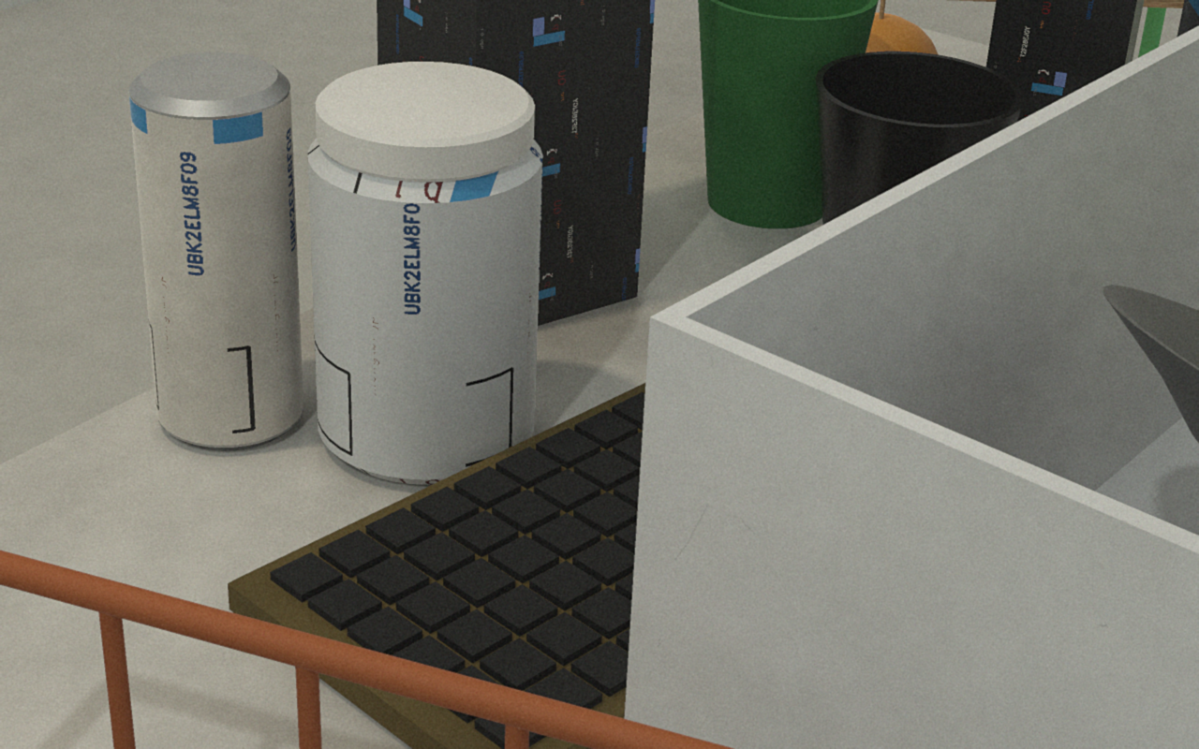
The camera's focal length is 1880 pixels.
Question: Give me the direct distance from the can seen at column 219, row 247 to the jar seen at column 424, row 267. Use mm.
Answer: 73 mm

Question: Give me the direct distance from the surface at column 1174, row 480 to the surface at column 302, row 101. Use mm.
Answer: 2030 mm

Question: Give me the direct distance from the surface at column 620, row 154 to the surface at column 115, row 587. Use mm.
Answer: 365 mm

